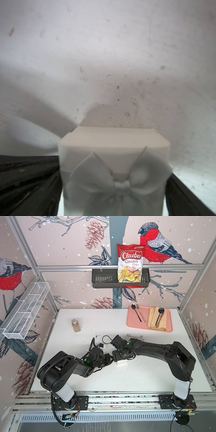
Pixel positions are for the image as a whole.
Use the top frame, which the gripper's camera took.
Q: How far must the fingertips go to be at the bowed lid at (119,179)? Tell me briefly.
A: The gap from the gripper tips to the bowed lid at (119,179) is around 0.9 in.
